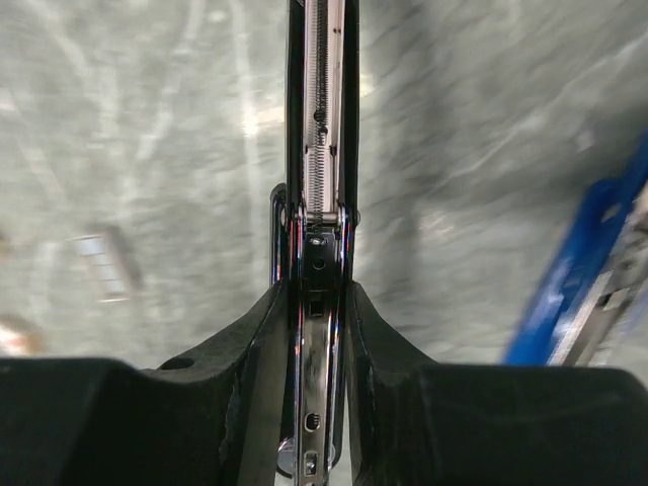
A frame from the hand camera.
Of the point at (197, 469) and the point at (31, 248), which one is farther from the camera?
Options: the point at (31, 248) | the point at (197, 469)
Answer: the point at (31, 248)
Please tell me the depth of the point at (616, 187) as seen from the camera.
Options: 15.1 cm | 7.6 cm | 1.9 cm | 3.8 cm
Answer: 15.1 cm
Which would the camera see as farther away: the point at (633, 50) or the point at (196, 76)?
Options: the point at (196, 76) | the point at (633, 50)
Answer: the point at (196, 76)
In this picture, how far from the camera is the point at (460, 175)?
Options: 4.7 cm | 2.4 cm | 9.2 cm | 17.9 cm
Answer: 17.9 cm
the depth at the point at (453, 88)?
Options: 16.6 cm | 8.0 cm | 3.8 cm
Answer: 16.6 cm
Give the 3D distance separating the point at (196, 76) and the point at (197, 469).
Options: 54.6 cm | 20.3 cm | 33.3 cm
Answer: 20.3 cm
Measure the straight-line distance from the point at (616, 187) to the point at (460, 175).
Options: 11.0 cm | 5.9 cm
Answer: 5.9 cm
